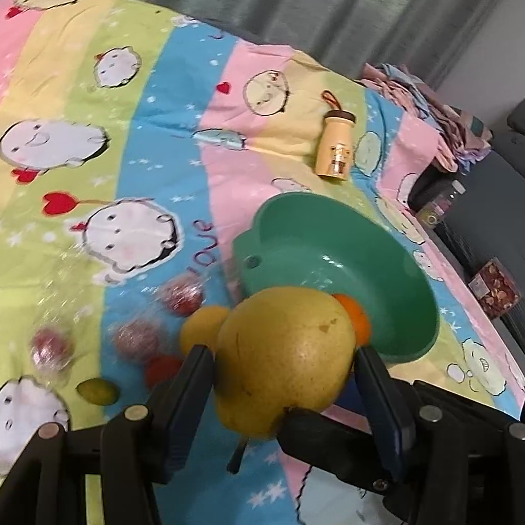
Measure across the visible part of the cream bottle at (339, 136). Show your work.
Real size ~ 6.4 cm
Opposite edges: (320, 134), (353, 138)
Apparent size = sqrt((353 - 320)**2 + (138 - 134)**2) = 33 px
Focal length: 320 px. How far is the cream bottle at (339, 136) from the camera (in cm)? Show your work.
Distance from the camera = focal length * real size / apparent size = 320 * 6.4 / 33 = 62.1 cm
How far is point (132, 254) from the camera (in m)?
0.27
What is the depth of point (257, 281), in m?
0.22
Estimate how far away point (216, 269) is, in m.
0.31
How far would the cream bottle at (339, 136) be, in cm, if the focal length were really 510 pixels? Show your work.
Distance from the camera = focal length * real size / apparent size = 510 * 6.4 / 33 = 98.9 cm
